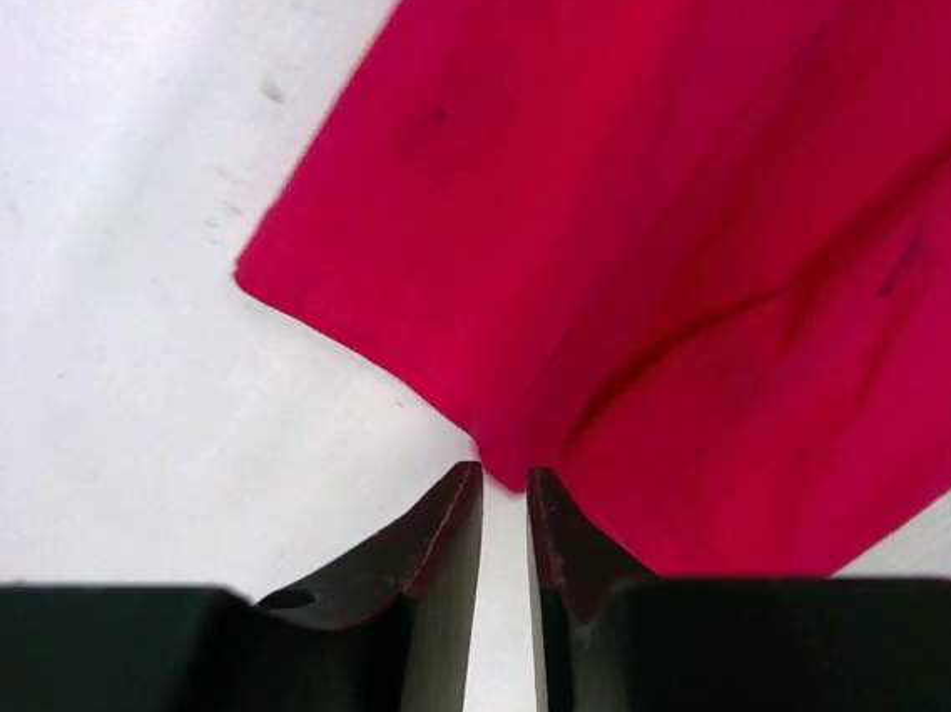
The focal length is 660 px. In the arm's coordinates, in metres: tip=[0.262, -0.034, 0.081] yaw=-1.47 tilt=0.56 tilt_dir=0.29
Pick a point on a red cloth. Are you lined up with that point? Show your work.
Red cloth: at (719, 256)
Where the gripper would land: (535, 393)
Offset right in the image ≈ 0.053 m
Offset up in the image ≈ 0.045 m
Image right, in the arm's axes = (cos(yaw), sin(yaw)) = (cos(-1.47), sin(-1.47)) = (0.101, -0.995)
Image up, in the arm's axes = (-sin(yaw), cos(yaw)) = (0.995, 0.101)
Move = offset right × image right + offset up × image up = 0.053 × (0.101, -0.995) + 0.045 × (0.995, 0.101) = (0.050, -0.048) m
Goal = tip + move = (0.262, -0.034) + (0.050, -0.048) = (0.312, -0.082) m
Length of the move = √(0.050² + (-0.048)²) = 0.069 m
Lined up (within 0.02 m)? 0.069 ≥ 0.02, so no
